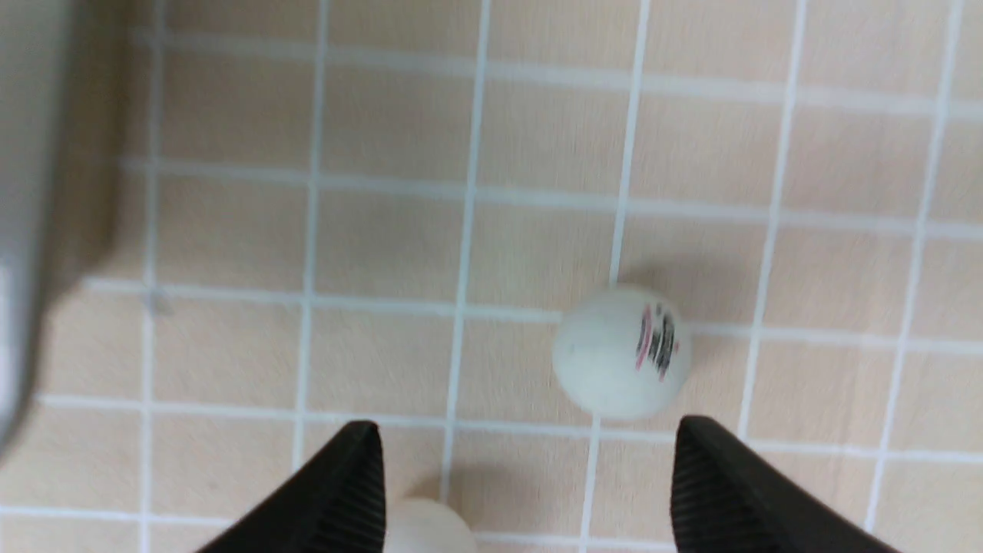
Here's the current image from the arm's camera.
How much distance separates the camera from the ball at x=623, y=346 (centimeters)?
18.3 cm.

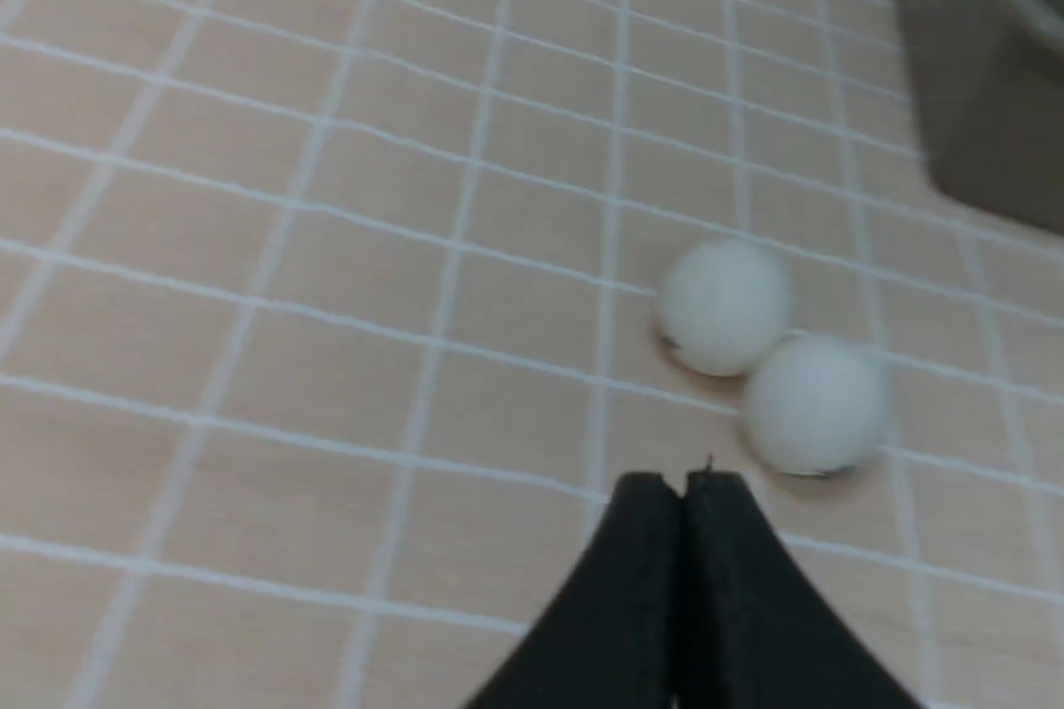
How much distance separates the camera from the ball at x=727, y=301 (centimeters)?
30.2 cm.

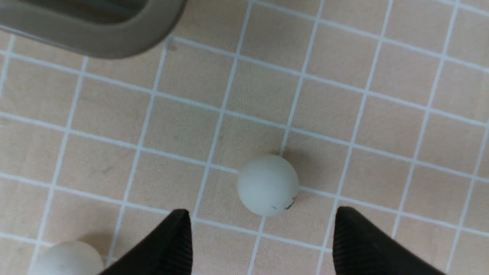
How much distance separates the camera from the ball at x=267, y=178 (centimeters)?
20.6 cm.

